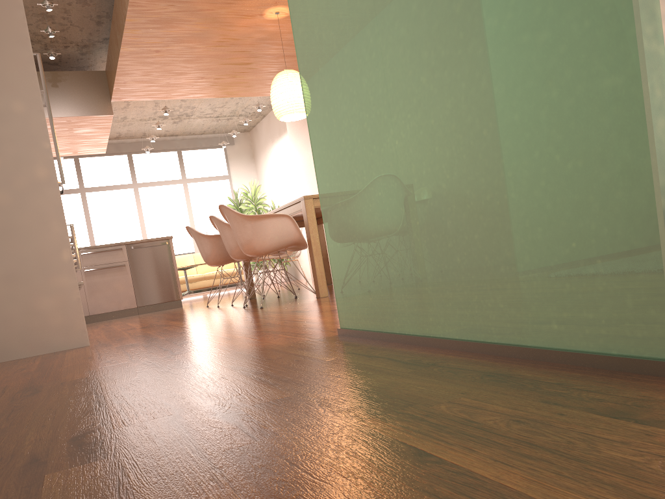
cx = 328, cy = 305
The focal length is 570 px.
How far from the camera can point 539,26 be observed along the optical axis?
1.08 metres

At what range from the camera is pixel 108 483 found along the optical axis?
0.88 meters

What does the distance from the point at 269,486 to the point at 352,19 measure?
1.42 meters

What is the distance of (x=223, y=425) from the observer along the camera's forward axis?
1.11 meters

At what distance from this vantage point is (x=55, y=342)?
347 centimetres

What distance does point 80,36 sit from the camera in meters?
6.86

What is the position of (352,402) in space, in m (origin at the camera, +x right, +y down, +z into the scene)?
(0.05, 0.19, 1.13)

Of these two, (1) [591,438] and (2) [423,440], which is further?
(2) [423,440]

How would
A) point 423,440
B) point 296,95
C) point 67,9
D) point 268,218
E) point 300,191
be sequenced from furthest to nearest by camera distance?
1. point 300,191
2. point 67,9
3. point 296,95
4. point 268,218
5. point 423,440

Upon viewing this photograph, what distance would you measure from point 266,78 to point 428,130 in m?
6.75

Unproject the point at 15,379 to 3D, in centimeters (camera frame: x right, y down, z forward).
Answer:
(-131, 31, 240)

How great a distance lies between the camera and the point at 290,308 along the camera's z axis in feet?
12.8

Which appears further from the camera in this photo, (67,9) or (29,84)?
(67,9)

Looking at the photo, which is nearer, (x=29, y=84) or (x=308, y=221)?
(x=29, y=84)

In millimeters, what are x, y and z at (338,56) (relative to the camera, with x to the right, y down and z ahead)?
(31, -779, 1794)

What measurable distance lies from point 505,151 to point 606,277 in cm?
35

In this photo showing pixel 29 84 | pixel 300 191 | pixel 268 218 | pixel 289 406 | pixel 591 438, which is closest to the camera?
pixel 591 438

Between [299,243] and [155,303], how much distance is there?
3.13 meters

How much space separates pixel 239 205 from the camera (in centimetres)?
1221

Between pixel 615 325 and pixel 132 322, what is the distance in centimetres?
499

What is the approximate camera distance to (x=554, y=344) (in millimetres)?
1186

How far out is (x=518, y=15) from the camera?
1.12 meters

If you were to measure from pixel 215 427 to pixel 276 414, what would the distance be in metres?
0.12
